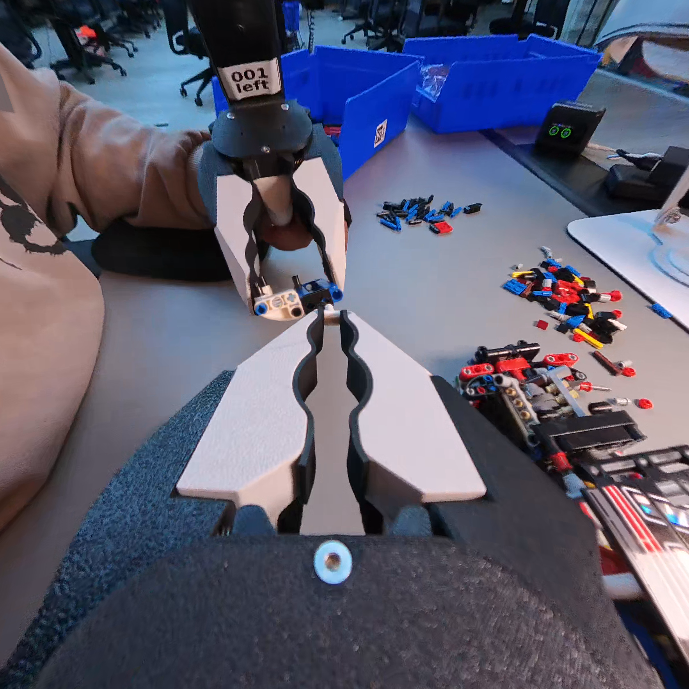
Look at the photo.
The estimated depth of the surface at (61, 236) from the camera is 341mm.
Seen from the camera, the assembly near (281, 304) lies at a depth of 162mm.
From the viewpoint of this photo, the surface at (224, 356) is 259mm away.
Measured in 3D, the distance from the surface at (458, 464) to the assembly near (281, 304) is 119mm.
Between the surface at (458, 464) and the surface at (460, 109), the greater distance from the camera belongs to the surface at (460, 109).
